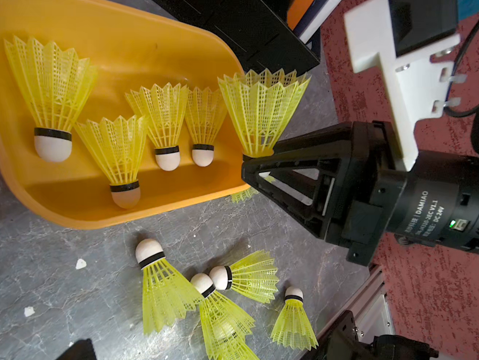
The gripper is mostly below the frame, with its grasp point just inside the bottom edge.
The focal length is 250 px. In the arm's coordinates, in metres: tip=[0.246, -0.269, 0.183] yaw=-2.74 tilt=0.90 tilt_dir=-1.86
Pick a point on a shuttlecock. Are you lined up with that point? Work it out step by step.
Shuttlecock: pixel (56, 79)
Going straight down, the gripper lands at: (96, 298)
Offset right in the image ~ -0.052 m
Offset up in the image ~ 0.157 m
Image right, in the arm's axes = (cos(yaw), sin(yaw)) = (cos(-2.74), sin(-2.74)) = (-0.920, -0.391)
Image up, in the arm's axes = (-sin(yaw), cos(yaw)) = (0.391, -0.920)
Move = offset right * image right + offset up * image up = -0.052 * (-0.920, -0.391) + 0.157 * (0.391, -0.920) = (0.109, -0.124) m
New position = tip + move = (0.246, -0.269) + (0.109, -0.124) = (0.355, -0.393) m
Length of the move = sqrt(0.109**2 + (-0.124)**2) = 0.165 m
Lined up (within 0.02 m)? 0.165 >= 0.02, so no
